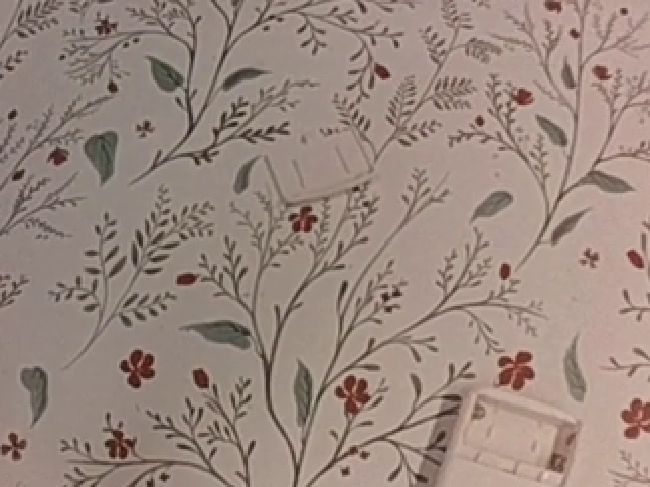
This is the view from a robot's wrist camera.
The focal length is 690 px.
(1) closer one? the surface at 212,439 / the small white battery cover at 316,170
Solution: The surface at 212,439.
(2) Depth to the surface at 51,101, please.
Solution: 365 mm.
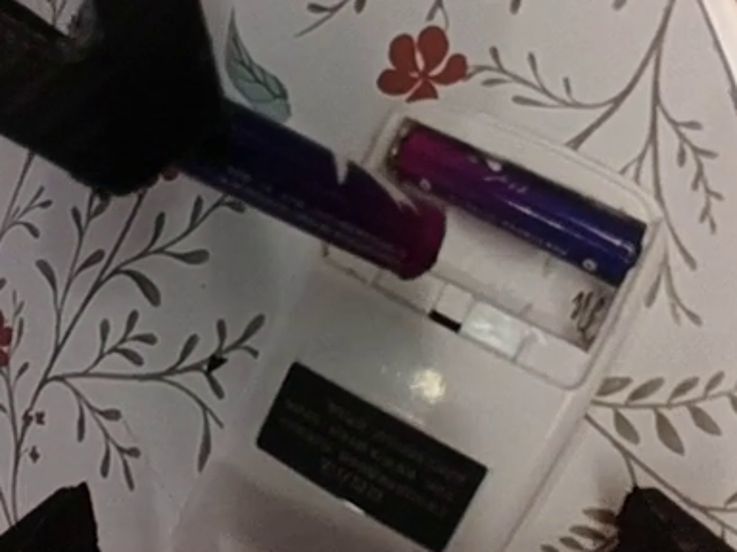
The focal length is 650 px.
(3) closer one? the surface at 87,265 / the surface at 423,171
Solution: The surface at 423,171.
(4) Depth to the surface at 375,537, please.
Solution: 103 mm.
